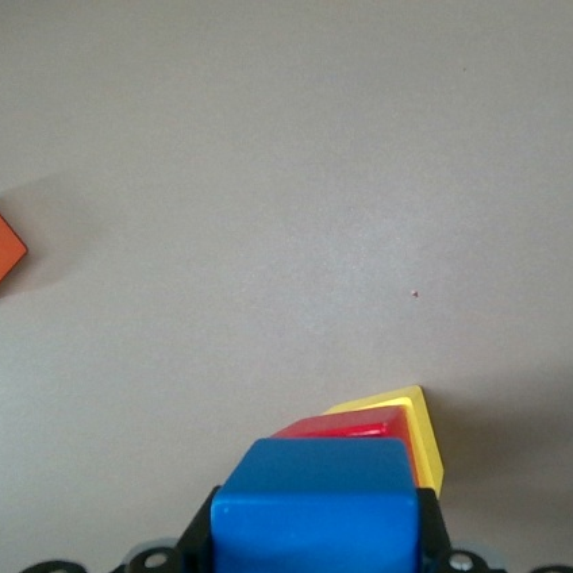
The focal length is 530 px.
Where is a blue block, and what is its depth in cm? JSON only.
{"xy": [314, 516], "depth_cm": 12.8}
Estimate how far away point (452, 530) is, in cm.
27.9
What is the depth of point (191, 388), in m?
0.310
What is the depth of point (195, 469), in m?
0.309
